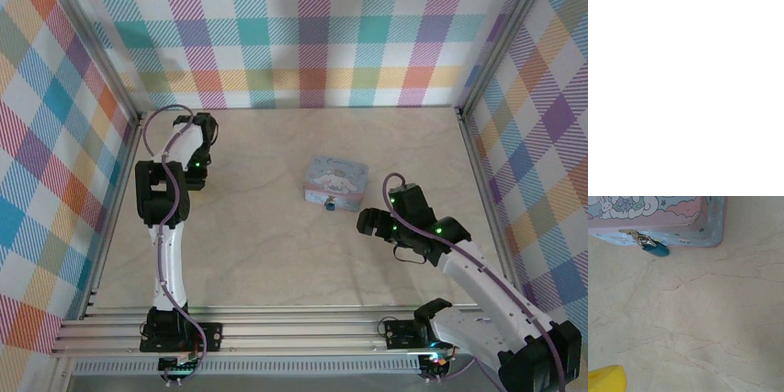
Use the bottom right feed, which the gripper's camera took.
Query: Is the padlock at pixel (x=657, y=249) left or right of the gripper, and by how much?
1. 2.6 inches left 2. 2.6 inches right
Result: 1. 2.6 inches left
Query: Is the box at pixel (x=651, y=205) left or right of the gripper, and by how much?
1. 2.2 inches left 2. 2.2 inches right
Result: 1. 2.2 inches left
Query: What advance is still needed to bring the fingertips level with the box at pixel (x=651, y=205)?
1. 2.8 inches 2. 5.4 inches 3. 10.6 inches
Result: 2. 5.4 inches
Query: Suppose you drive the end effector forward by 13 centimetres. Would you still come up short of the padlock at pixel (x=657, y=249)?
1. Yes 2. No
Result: 1. Yes
